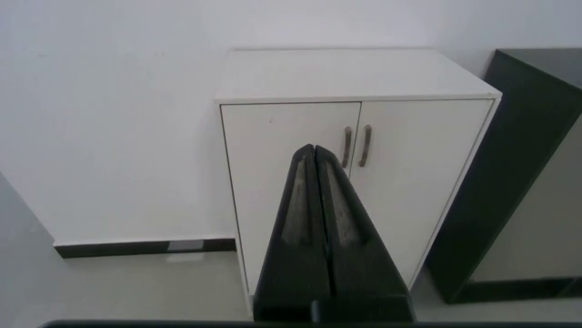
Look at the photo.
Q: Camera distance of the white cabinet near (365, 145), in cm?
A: 54.6
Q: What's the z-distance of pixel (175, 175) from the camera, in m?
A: 0.862
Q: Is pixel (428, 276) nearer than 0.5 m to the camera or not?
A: nope
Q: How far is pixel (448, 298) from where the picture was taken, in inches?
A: 37.0
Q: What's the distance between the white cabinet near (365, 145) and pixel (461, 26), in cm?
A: 39.6
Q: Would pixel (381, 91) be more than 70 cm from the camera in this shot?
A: nope
